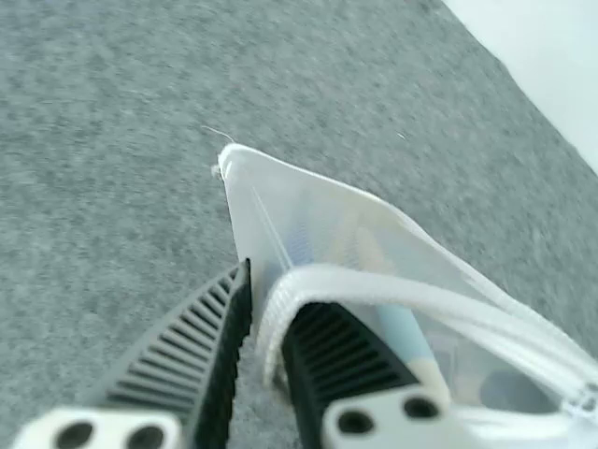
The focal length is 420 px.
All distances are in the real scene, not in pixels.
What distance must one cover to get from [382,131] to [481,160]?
0.083m

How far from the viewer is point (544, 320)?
11.78 inches

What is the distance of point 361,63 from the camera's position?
325 millimetres

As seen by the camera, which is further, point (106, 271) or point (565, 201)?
point (565, 201)

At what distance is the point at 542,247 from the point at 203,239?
0.829ft

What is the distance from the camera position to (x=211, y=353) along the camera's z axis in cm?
9.2

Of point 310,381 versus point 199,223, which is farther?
point 199,223

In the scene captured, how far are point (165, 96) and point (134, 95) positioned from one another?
0.020 m

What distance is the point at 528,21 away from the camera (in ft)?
1.208

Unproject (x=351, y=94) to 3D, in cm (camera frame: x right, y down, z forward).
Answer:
(4.0, -10.0, 31.6)

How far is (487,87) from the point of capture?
347 millimetres

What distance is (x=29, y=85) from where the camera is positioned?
25.8 cm

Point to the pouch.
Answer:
(375,235)

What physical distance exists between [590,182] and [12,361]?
16.65 inches

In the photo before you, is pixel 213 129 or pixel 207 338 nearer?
pixel 207 338

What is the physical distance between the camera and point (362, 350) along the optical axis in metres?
0.091

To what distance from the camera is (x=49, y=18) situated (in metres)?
0.272

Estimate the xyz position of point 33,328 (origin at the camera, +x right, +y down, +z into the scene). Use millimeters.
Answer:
(-142, 54, 227)
